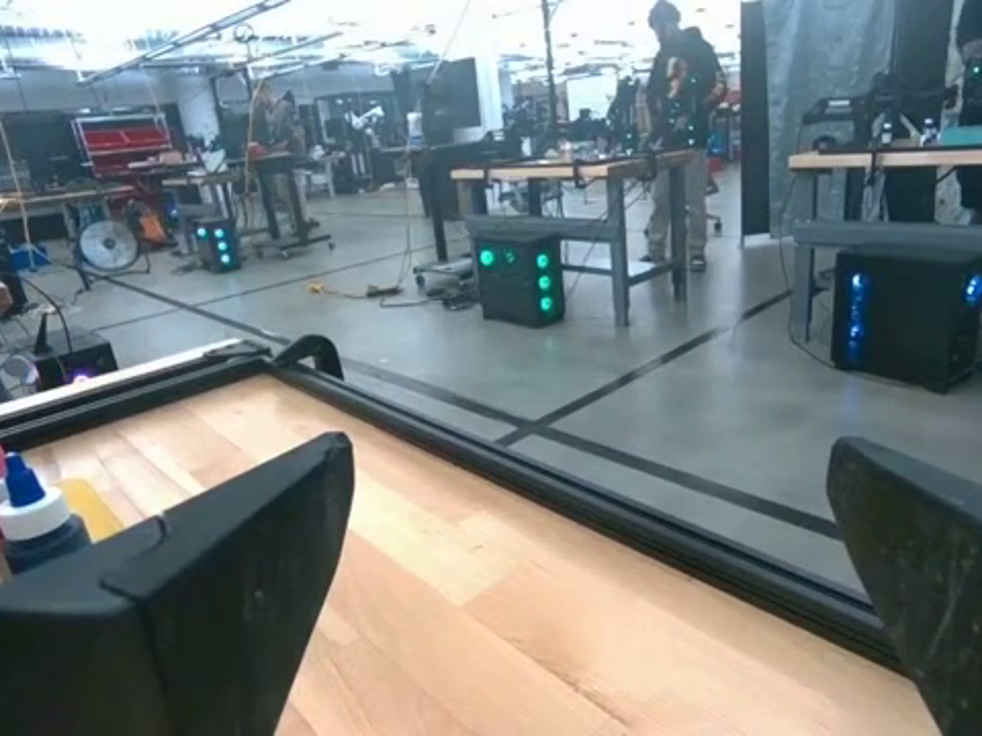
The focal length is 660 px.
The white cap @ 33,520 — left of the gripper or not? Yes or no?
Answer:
Yes
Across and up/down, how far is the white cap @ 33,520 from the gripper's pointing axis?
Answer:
Left: 25.5 cm / down: 12.6 cm
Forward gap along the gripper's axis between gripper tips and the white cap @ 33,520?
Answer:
17.7 cm
